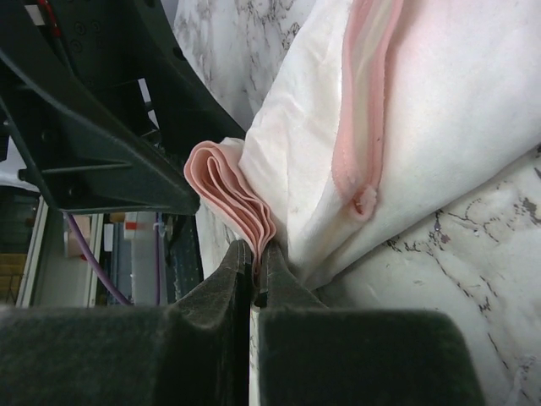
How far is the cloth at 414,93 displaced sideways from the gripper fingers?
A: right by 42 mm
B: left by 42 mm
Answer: A
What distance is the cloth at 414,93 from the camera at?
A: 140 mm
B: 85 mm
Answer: B
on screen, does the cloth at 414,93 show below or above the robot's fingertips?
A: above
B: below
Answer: A
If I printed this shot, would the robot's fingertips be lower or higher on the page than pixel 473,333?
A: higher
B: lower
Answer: A
